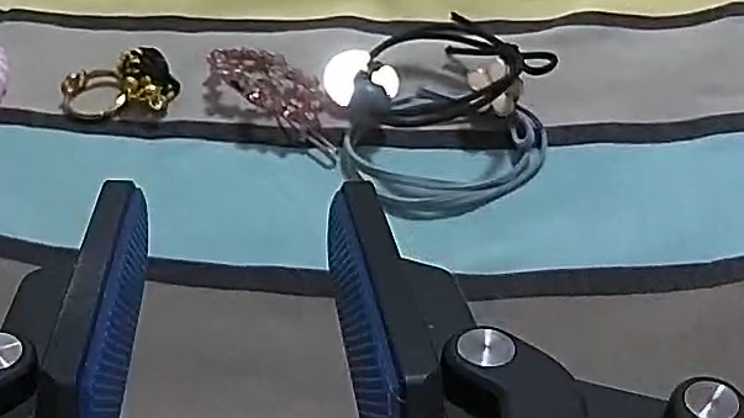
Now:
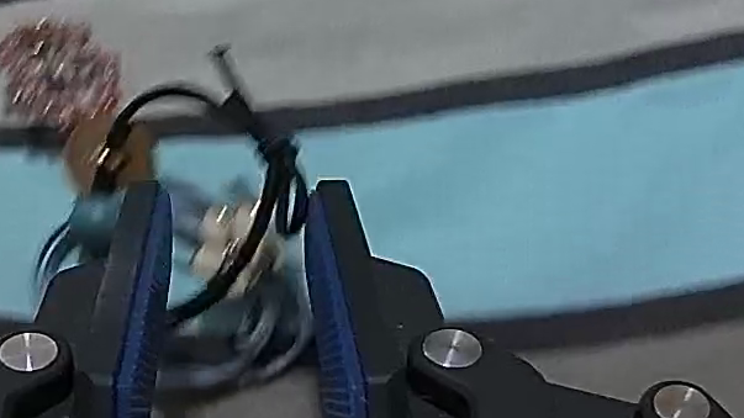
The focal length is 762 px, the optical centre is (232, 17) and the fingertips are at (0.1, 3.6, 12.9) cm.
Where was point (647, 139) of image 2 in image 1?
[705, 171]
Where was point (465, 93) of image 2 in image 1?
[585, 133]
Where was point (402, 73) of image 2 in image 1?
[544, 116]
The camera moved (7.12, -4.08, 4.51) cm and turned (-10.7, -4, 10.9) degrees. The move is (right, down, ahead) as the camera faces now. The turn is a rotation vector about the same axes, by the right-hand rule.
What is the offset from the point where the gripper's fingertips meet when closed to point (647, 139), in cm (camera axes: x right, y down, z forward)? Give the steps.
Same point in image 1: (705, 171)
Lens distortion: large, but it has little effect on this depth
Corrected for the turn = (705, 171) rotated by (10.7, 4, -10.9) degrees = (785, -69)
Shift in y = -69 − 139 = -208 px
Pixels from centre = -69 − 17 = -86 px
Depth = (focal length × move down − pixels from centre × move ahead) / shift = (762 × (-4.08) − (-86) × 4.51) / (-208) = (-3108.96 − (-387.86)) / (-208) = -2721.1 / (-208) = 13.1 cm
Right of the camera ≈ 8.1 cm
Down from the camera ≈ 2.4 cm
Offset = (right, down, depth) − fingertips = (8.1, 2.4, 13.1) − (0.1, 3.6, 12.9) = (8.0, -1.2, 0.2) cm
Between the fingers? no
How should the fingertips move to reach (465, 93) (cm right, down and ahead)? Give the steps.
Same point in image 1: (585, 133)
Lens distortion: too large to triangulate
Depth ≈ 15.2 cm
Right of the camera ≈ 4.8 cm
Down from the camera ≈ 1.6 cm
Offset = (right, down, depth) − fingertips = (4.8, 1.6, 15.2) − (0.1, 3.6, 12.9) = (4.7, -2.0, 2.3) cm
Between the fingers? no
